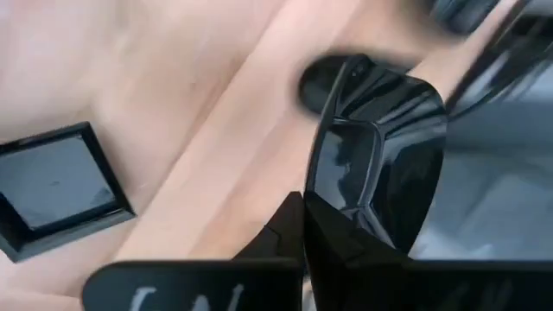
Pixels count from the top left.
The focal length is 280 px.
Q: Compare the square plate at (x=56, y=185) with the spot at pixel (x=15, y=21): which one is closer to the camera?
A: The spot at pixel (x=15, y=21)
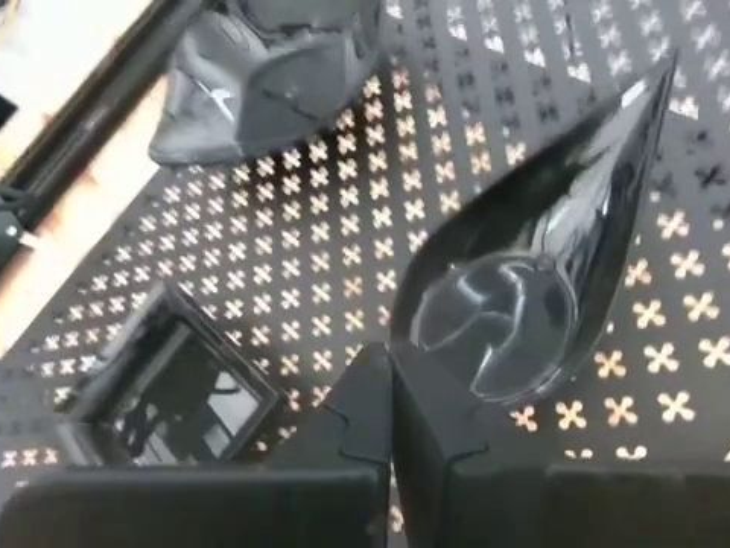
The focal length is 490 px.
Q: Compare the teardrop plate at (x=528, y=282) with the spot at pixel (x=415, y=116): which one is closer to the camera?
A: The teardrop plate at (x=528, y=282)
